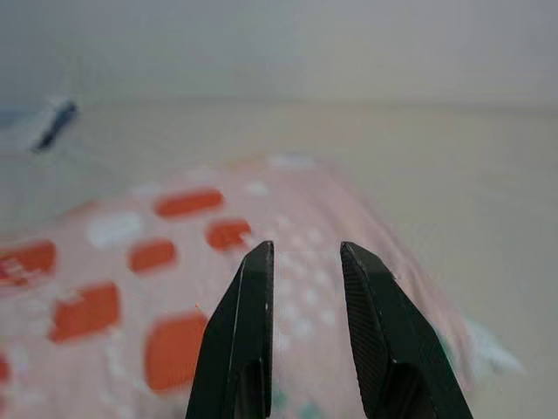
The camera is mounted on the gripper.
What is the depth value of the spot at (495, 236)? -> 55.1 centimeters
Range to the spot at (481, 292)? -> 47.2 centimeters
Determine whether the spot at (223, 94) is located at a distance greater than 60 centimeters from the camera. -> yep
In this image, is the spot at (478, 336) over 70 centimeters away from the camera? -> nope
Estimate how far the spot at (21, 298) lies from the spot at (495, 236) in the physical scene. -> 61.4 centimeters
What's the distance from my viewpoint to the spot at (132, 257)? -> 32.8 centimeters
